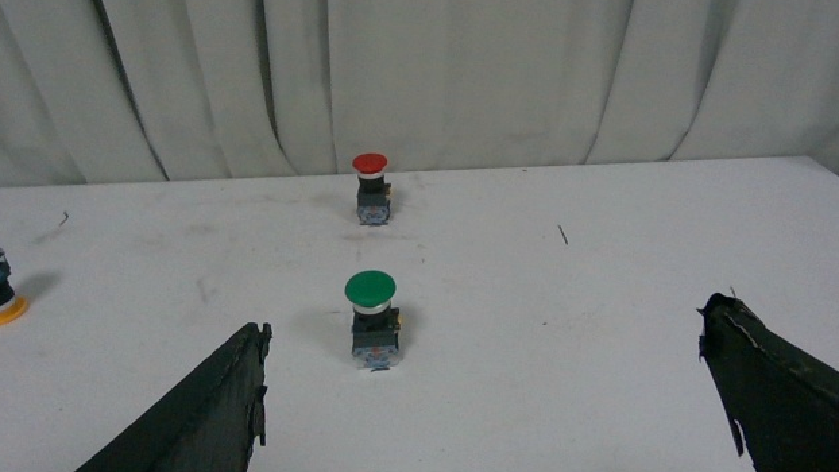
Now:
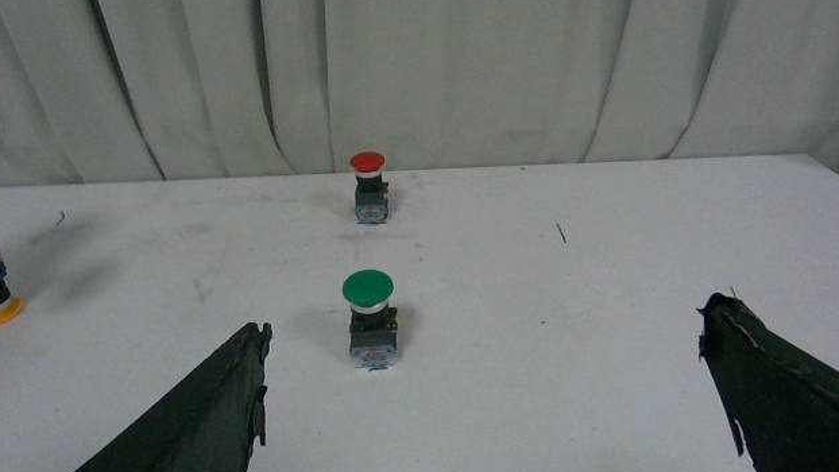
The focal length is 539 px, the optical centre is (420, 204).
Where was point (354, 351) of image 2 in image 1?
[356, 351]
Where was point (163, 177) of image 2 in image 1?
[167, 178]
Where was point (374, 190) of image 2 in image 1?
[376, 191]
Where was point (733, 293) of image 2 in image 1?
[733, 293]
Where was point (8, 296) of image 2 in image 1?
[12, 295]
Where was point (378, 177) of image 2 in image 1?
[380, 178]
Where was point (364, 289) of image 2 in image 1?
[367, 289]
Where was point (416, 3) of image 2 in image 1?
[418, 5]
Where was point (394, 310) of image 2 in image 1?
[396, 311]
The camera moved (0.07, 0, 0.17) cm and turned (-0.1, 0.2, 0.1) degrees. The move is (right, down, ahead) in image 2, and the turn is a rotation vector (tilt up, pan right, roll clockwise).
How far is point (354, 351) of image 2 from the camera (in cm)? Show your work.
Same point in image 1: (356, 351)
Lens distortion: small
With the camera's turn undone = (356, 351) rotated by (0.1, -0.2, -0.1) degrees = (354, 350)
Shift in y = 350 - 351 = -1 px, too small to triangulate
Depth by eye ≈ 43.5 cm
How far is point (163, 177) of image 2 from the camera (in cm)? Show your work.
Same point in image 1: (167, 178)
Lens distortion: small
With the camera's turn undone = (167, 178) rotated by (0.1, -0.2, -0.1) degrees = (165, 177)
Shift in x = 165 - 163 = 2 px, too small to triangulate
Depth by eye ≈ 74.2 cm
